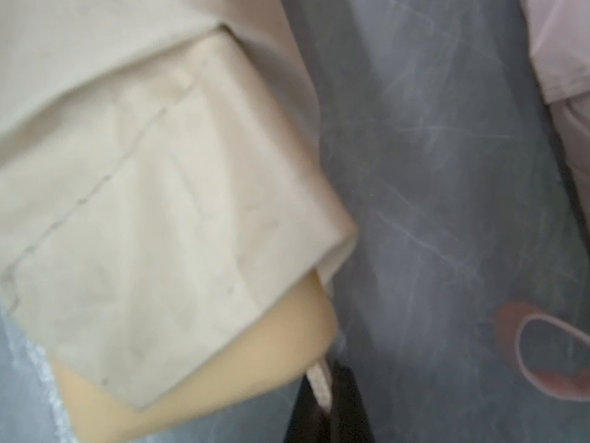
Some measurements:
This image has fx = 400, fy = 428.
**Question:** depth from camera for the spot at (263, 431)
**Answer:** about 10.6 centimeters

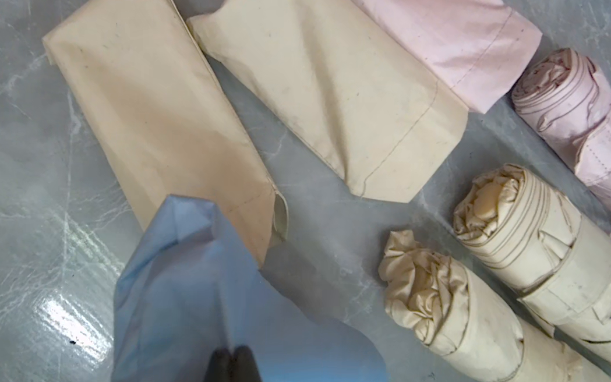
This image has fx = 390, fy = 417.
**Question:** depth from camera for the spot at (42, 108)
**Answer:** about 20.5 centimeters

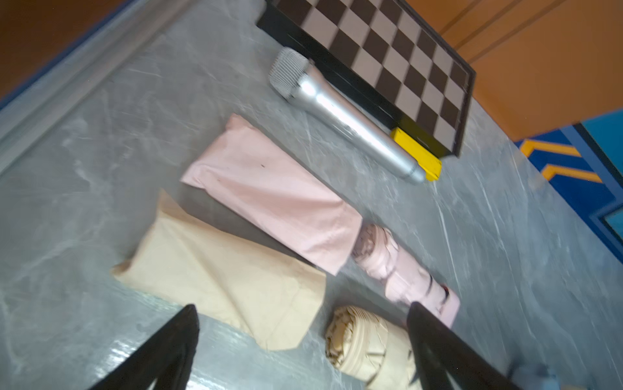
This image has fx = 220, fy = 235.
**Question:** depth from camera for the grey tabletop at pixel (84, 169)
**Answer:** about 18.9 centimeters

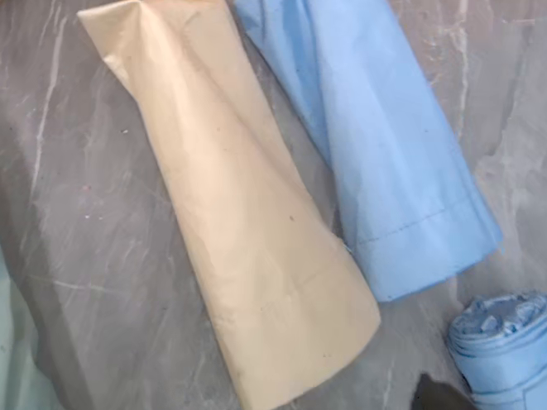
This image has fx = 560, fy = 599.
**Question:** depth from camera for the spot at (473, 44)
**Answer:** about 38.3 centimeters

